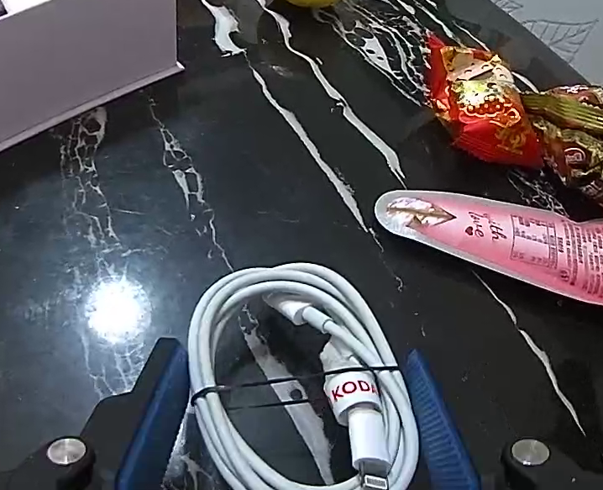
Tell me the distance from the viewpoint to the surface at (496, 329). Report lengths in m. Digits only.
0.172
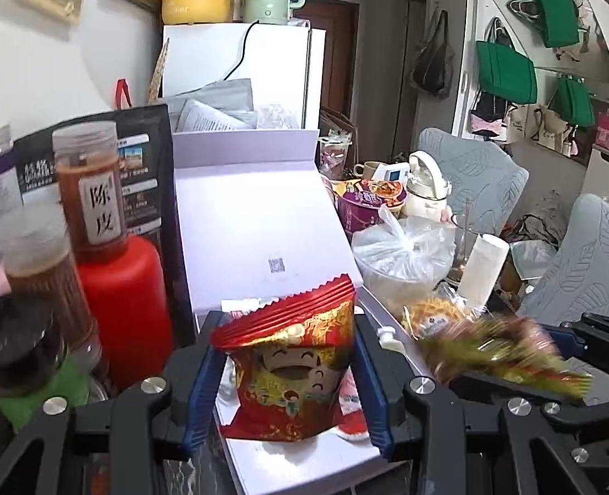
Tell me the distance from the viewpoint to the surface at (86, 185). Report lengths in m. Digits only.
0.226
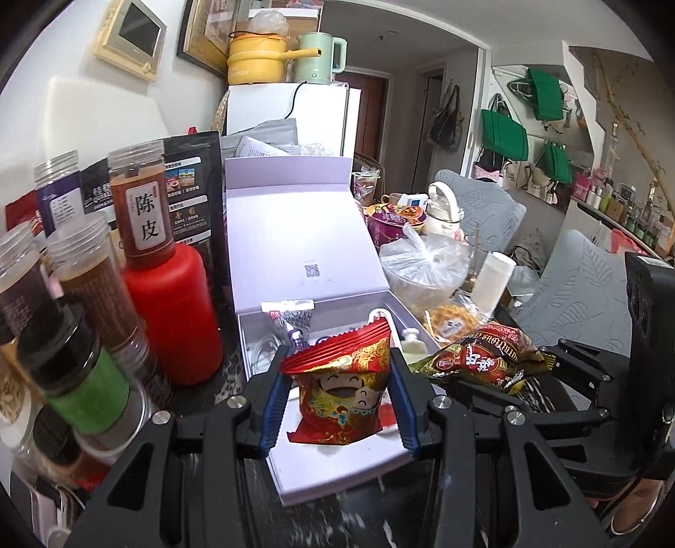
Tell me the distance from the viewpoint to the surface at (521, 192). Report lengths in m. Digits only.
1.799
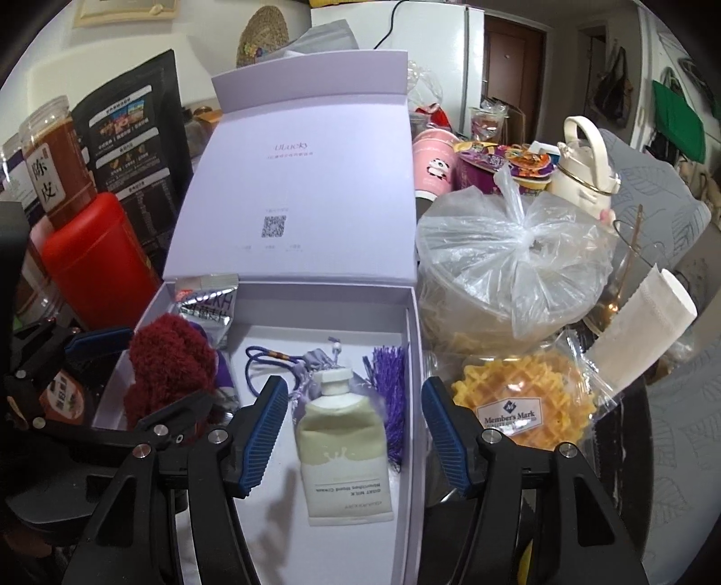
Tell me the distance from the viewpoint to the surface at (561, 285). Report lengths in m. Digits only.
0.139
